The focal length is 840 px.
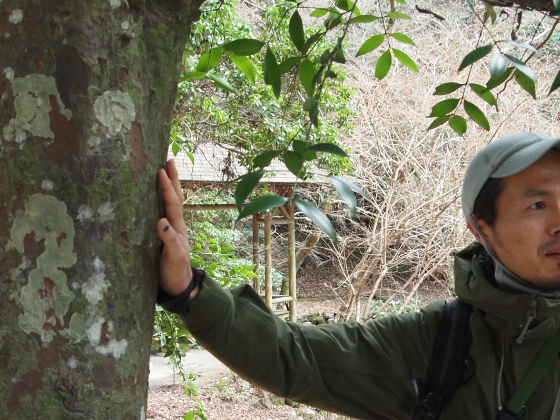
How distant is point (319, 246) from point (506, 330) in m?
15.5

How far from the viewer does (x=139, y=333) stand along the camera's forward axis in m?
1.35

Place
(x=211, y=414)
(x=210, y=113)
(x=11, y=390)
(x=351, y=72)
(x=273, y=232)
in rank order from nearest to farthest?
1. (x=11, y=390)
2. (x=210, y=113)
3. (x=211, y=414)
4. (x=351, y=72)
5. (x=273, y=232)

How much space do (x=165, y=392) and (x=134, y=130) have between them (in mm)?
9843

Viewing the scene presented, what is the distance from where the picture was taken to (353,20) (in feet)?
5.58

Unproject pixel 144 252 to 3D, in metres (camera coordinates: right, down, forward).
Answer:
(-0.22, 0.07, 1.37)

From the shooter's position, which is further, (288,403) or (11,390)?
(288,403)

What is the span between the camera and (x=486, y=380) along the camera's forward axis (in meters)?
1.68

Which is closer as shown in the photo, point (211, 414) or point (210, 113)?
point (210, 113)

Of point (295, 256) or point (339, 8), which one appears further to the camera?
point (295, 256)

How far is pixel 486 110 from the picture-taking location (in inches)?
495

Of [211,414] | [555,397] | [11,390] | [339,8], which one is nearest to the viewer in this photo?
[11,390]

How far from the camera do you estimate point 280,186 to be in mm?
11168

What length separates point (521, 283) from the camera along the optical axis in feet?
5.51

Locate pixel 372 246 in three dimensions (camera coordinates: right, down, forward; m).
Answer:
(1.30, 0.53, 11.78)

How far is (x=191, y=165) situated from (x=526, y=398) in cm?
1024

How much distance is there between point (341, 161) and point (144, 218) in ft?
27.0

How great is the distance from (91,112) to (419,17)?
1520 centimetres

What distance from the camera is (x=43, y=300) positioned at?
124 cm

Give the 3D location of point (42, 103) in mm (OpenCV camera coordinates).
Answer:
(-355, -157, 1272)

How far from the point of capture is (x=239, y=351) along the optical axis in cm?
162

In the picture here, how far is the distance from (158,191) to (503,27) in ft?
39.0

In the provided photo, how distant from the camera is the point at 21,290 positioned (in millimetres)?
1244
